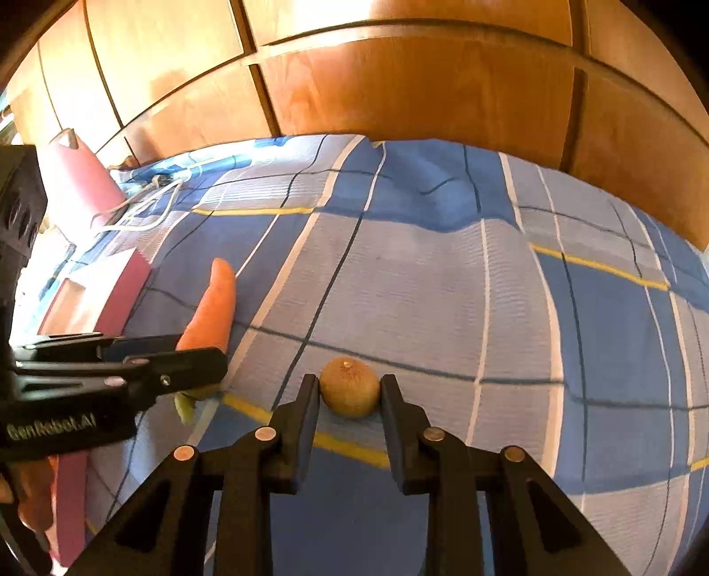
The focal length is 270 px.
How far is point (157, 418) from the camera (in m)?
0.127
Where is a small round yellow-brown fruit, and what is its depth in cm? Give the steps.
Location: (348, 383)
Endpoints: (320, 387), (379, 387)
Size in pixels = 379 - 320 = 59 px
Physical size ≈ 2.5 cm
Depth = focal length × physical size / size in pixels = 270 × 2.5 / 59 = 11.4 cm
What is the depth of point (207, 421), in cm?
12.6
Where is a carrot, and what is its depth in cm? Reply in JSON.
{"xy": [210, 324], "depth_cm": 14.0}
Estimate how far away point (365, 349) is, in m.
0.141
